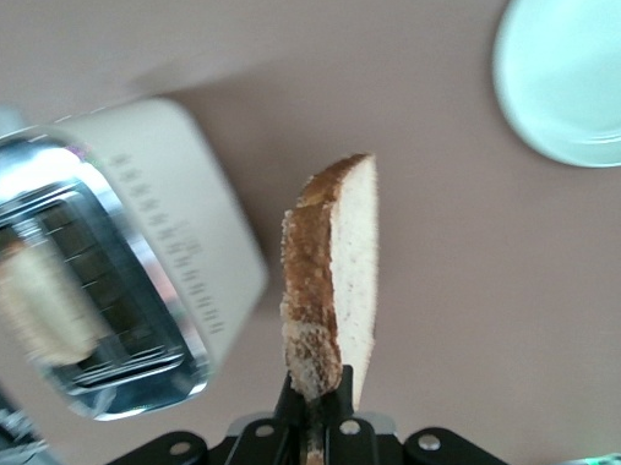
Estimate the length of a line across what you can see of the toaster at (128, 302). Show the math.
Real size ≈ 24.0 cm
Edge pixels: (46, 125), (176, 403)
Size in pixels = √((176 − 46)² + (403 − 125)²) = 307 px
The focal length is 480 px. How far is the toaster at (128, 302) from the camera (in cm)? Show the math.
Depth = focal length × real size ÷ size in pixels = 480 × 24.0 ÷ 307 = 37.5 cm
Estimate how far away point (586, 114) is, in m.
0.437
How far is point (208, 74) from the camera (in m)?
0.473
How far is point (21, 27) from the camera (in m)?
0.479
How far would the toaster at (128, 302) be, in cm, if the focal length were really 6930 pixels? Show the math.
Depth = focal length × real size ÷ size in pixels = 6930 × 24.0 ÷ 307 = 541.8 cm
